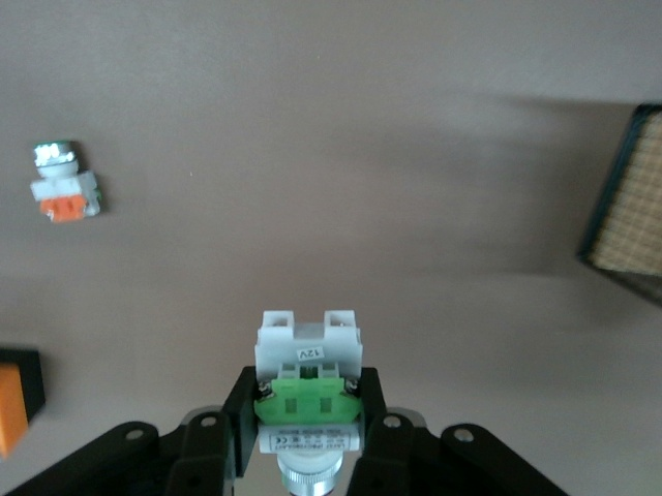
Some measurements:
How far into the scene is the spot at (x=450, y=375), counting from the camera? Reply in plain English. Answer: About 0.460 m.
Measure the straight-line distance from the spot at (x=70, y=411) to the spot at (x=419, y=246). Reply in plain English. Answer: The distance is about 0.414 m.
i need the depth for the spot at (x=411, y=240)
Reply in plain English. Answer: 0.395 m, roughly.
